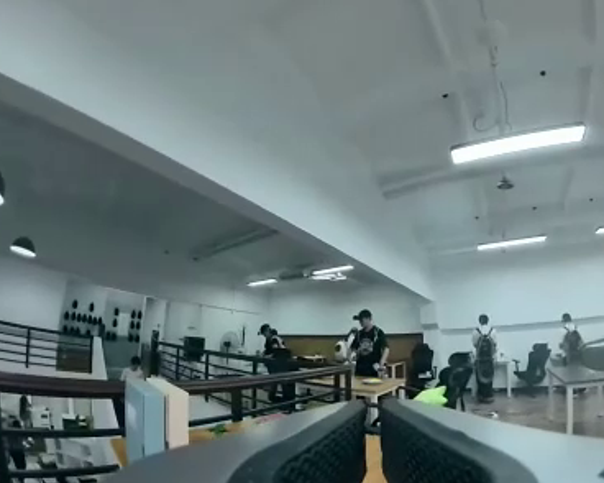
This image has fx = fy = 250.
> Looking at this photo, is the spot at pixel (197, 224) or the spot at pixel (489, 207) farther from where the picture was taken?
the spot at pixel (197, 224)
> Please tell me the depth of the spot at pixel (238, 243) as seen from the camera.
about 5.4 m
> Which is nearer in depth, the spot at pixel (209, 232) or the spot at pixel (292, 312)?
the spot at pixel (209, 232)
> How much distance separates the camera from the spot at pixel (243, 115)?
about 1.8 m
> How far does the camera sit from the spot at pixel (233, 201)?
about 1.7 m
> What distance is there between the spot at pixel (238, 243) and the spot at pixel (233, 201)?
about 3.8 m
